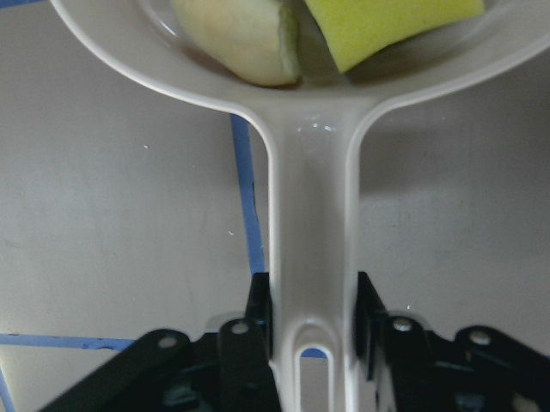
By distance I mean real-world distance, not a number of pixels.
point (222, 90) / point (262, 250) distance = 0.13 m
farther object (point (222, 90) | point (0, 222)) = Point (0, 222)
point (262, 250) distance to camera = 0.26 m
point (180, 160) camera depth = 0.25 m
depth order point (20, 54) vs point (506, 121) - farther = Point (20, 54)
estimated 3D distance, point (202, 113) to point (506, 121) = 0.17 m
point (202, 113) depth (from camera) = 0.24 m
